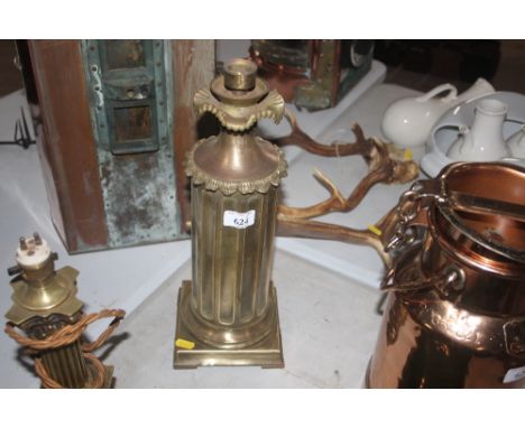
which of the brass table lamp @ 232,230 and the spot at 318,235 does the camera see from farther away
The spot at 318,235

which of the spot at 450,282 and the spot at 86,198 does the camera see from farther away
The spot at 86,198

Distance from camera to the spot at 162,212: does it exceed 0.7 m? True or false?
True

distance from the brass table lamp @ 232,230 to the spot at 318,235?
0.33 m

